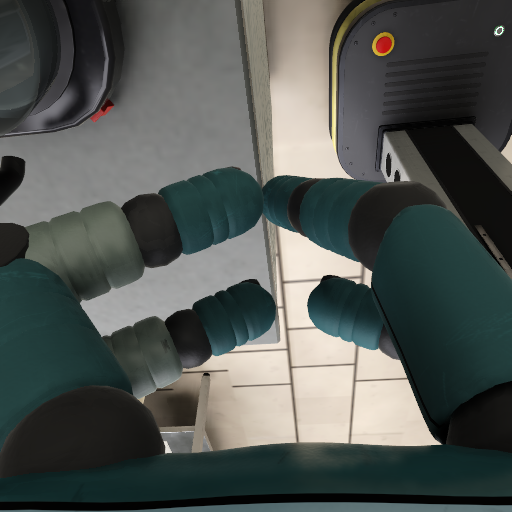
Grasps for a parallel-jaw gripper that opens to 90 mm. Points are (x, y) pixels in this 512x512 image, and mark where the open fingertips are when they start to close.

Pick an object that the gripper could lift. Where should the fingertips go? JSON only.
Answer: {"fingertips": [[379, 58], [387, 30]]}

